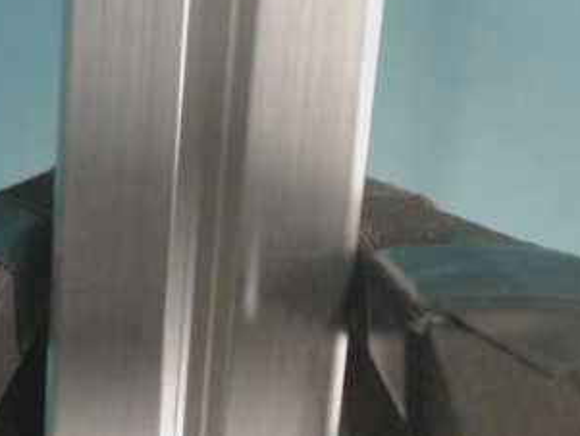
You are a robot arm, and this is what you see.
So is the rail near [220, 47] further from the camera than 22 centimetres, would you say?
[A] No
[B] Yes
A
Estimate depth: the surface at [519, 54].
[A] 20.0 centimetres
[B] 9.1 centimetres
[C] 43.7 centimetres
C
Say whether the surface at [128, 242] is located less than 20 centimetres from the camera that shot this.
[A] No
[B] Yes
B
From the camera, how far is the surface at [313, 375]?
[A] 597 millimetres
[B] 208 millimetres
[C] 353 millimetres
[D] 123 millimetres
D
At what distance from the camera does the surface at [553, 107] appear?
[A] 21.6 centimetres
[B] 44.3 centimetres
B
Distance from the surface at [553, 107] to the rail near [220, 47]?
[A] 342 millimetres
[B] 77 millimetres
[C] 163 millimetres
A
